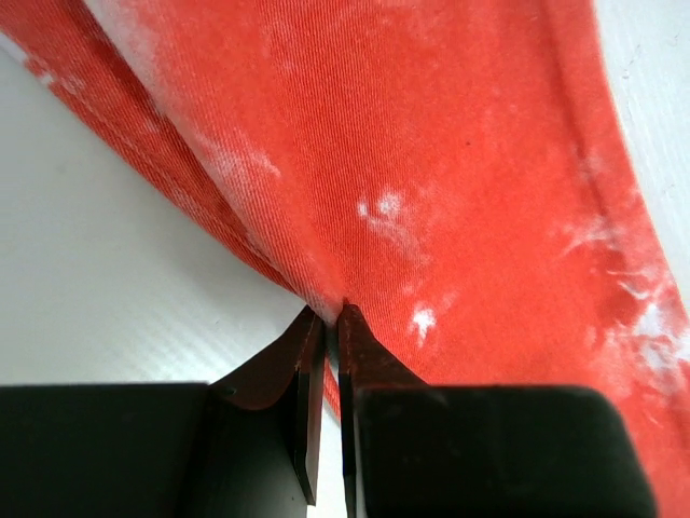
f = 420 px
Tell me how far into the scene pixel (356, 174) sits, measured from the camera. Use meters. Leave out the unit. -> 0.146
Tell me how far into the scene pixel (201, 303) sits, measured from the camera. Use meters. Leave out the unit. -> 0.151
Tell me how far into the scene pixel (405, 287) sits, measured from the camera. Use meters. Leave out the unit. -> 0.161
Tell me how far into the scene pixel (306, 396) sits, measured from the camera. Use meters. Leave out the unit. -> 0.084
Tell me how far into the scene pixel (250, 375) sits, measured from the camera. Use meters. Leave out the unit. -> 0.083
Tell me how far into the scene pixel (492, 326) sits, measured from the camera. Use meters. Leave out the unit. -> 0.182
